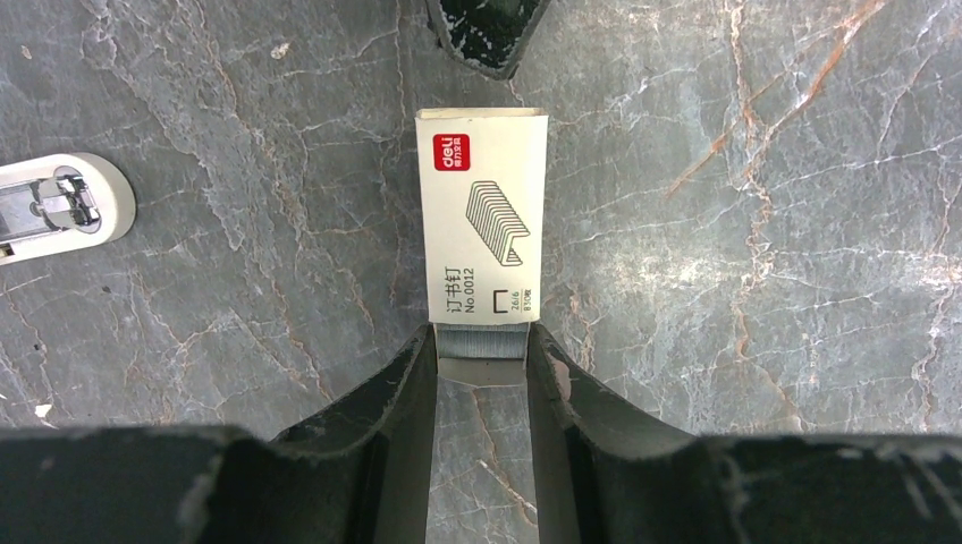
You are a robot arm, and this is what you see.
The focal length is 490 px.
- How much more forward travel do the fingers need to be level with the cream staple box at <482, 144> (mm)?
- 14 mm.
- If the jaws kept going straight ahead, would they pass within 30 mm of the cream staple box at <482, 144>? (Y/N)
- N.
